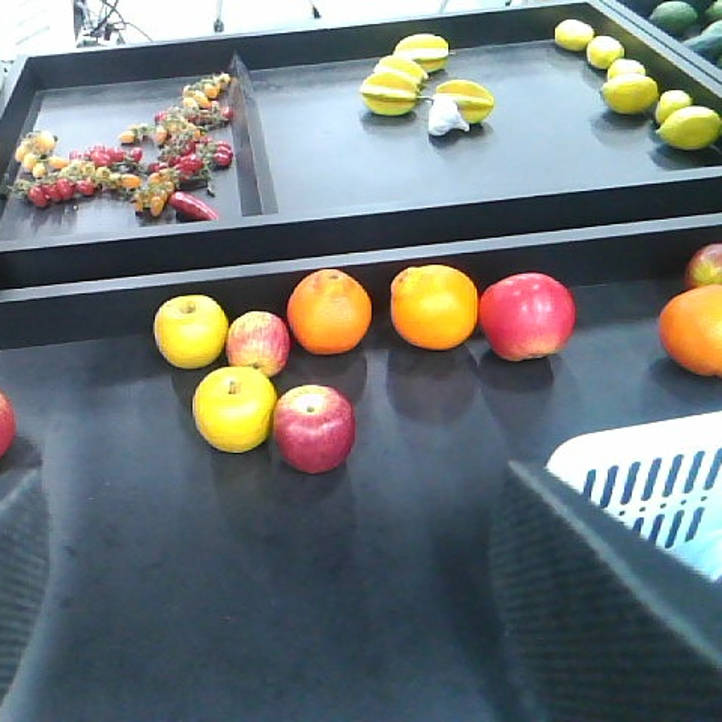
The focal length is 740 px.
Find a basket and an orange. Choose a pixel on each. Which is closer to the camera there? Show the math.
Basket: pixel (679, 480), depth ≈ 54.4 cm
Orange: pixel (328, 307), depth ≈ 76.6 cm
Depths: 54.4 < 76.6
Closer: basket
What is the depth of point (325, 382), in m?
0.78
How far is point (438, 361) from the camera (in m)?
0.80
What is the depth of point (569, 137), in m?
1.16
